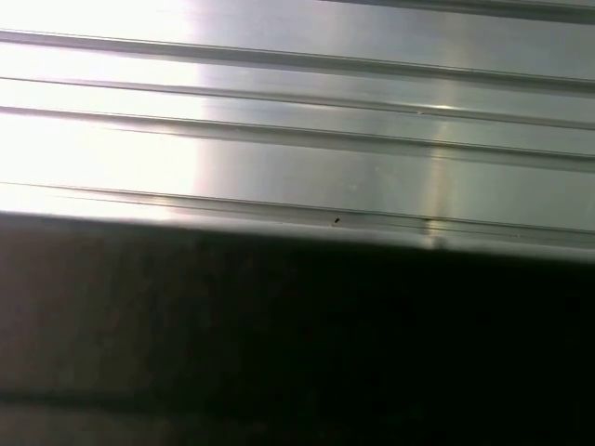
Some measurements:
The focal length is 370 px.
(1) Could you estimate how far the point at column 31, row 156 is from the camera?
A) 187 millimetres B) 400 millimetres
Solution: A
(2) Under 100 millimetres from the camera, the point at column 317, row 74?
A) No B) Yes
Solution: A
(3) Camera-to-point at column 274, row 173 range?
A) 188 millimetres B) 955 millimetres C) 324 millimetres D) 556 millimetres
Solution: A
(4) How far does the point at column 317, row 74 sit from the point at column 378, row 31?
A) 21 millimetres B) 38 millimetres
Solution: B
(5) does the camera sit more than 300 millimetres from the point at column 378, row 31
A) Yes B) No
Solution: B
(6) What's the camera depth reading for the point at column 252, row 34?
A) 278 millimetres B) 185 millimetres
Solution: B
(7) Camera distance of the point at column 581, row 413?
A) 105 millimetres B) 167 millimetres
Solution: B
